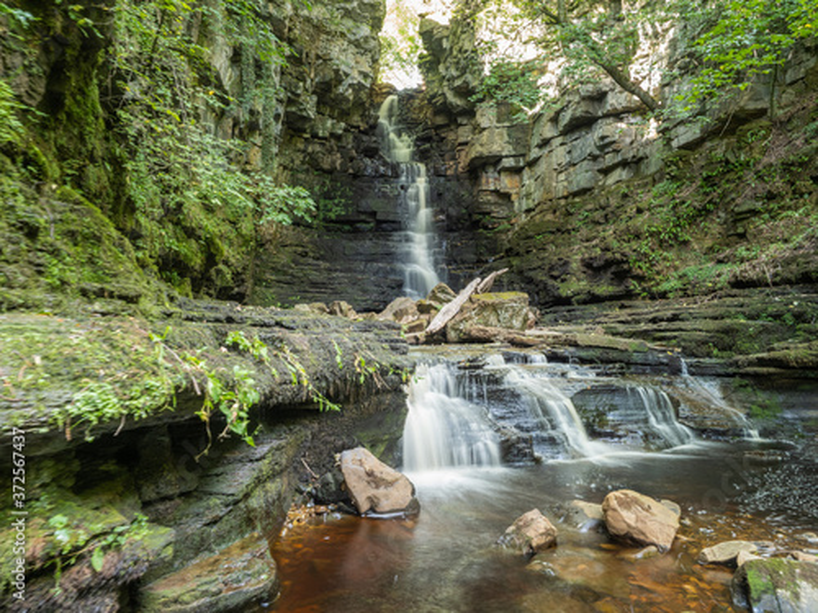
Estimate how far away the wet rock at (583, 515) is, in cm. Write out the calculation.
Edge pixels: (566, 515), (603, 515)
True span ≈ 33.0 cm
Apparent span = 603 − 566 = 37 px
Focal length ≈ 400 px
Depth = focal length × true span ÷ apparent span = 400 × 33.0 ÷ 37 = 356.8 cm
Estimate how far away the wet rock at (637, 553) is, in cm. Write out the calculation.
Edge pixels: (621, 557), (658, 548)
True span ≈ 28.8 cm
Apparent span = √((658 − 621)² + (557 − 548)²) = 38 px
Depth = focal length × true span ÷ apparent span = 400 × 28.8 ÷ 38 = 303.2 cm
